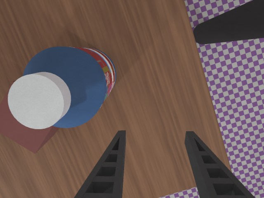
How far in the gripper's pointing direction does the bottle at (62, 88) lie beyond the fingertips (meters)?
0.013 m
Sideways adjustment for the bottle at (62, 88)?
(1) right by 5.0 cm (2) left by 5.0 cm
(2) left by 5.0 cm
